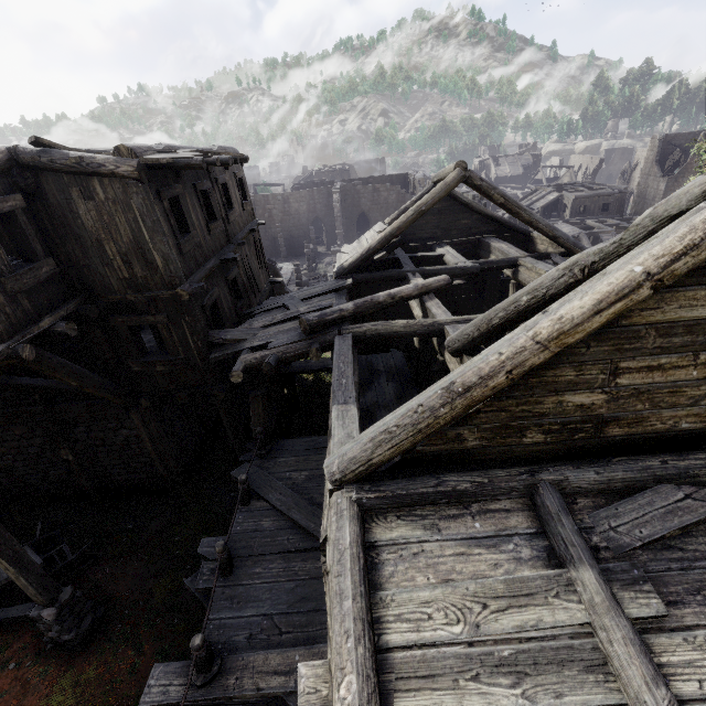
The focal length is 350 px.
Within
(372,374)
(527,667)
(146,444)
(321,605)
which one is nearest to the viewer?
(527,667)

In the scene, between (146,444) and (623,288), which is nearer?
(623,288)

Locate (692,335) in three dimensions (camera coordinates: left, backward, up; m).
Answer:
(-3.31, -3.45, 0.17)

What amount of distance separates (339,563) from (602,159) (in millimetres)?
82507

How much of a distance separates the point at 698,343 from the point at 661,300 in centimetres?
72

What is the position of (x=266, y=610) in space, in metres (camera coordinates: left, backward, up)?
(1.44, -5.89, -4.30)

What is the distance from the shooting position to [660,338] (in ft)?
11.3

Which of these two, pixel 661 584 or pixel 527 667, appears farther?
pixel 661 584

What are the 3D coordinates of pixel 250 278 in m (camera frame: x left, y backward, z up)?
(4.01, -13.88, 2.93)

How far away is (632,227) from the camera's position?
3.92 m

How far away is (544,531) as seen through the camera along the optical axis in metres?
3.61

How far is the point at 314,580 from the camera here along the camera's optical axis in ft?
20.4

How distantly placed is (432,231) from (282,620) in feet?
50.2

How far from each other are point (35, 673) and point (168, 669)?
4.01 m

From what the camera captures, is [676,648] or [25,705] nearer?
[676,648]

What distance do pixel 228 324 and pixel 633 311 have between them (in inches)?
390

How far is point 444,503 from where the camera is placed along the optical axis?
388cm

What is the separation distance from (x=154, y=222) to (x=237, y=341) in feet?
10.5

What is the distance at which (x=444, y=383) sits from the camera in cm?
372

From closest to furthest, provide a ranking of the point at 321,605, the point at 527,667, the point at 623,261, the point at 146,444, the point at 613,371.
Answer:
the point at 527,667 → the point at 623,261 → the point at 613,371 → the point at 321,605 → the point at 146,444

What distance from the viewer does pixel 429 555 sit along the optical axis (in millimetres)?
3537

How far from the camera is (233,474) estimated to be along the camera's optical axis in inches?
341

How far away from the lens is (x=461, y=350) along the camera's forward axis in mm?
6617
